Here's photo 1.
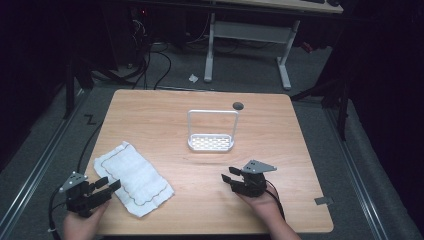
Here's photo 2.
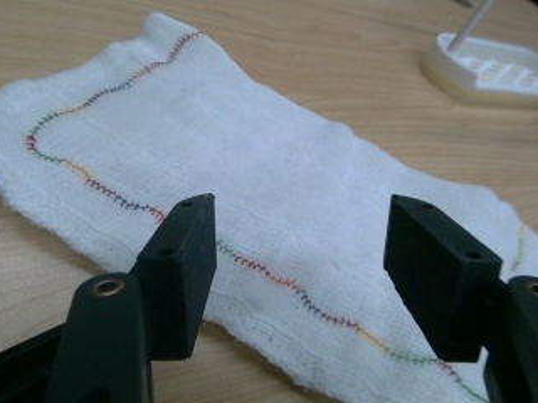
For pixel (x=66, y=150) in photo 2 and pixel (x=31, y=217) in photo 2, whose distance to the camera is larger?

pixel (x=66, y=150) in photo 2

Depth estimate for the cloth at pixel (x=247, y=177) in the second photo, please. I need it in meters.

0.182

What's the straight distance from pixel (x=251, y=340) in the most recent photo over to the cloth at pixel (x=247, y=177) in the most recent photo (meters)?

0.079

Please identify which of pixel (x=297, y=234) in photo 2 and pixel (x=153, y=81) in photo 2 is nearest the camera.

pixel (x=297, y=234) in photo 2

